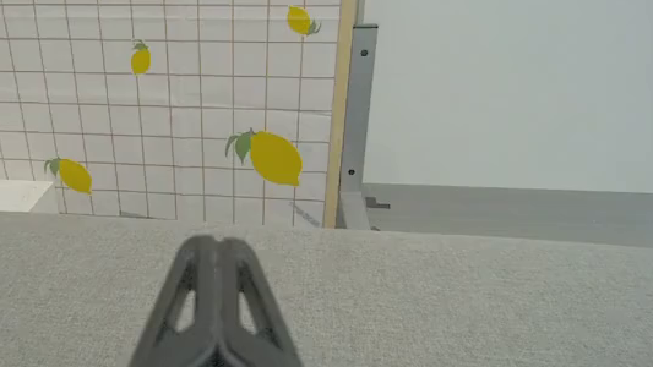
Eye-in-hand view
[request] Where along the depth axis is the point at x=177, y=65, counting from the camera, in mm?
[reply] 880 millimeters
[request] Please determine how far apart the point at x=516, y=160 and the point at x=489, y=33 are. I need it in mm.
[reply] 237 millimeters
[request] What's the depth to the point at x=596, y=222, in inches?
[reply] 48.1 inches
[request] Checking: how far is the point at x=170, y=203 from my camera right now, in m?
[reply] 0.974 meters
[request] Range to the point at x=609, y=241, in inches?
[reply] 48.1 inches
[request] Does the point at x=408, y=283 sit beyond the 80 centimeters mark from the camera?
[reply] no
